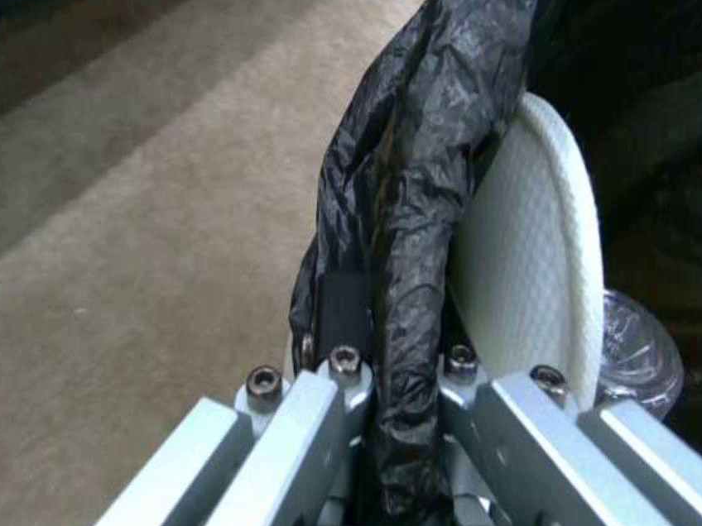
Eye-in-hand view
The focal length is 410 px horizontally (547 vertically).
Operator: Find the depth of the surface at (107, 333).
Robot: 40.3 centimetres
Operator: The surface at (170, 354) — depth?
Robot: 41.3 centimetres
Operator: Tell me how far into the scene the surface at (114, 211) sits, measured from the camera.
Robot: 45.6 centimetres
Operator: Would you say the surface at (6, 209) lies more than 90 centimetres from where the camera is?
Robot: No
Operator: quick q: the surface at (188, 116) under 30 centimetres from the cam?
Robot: No
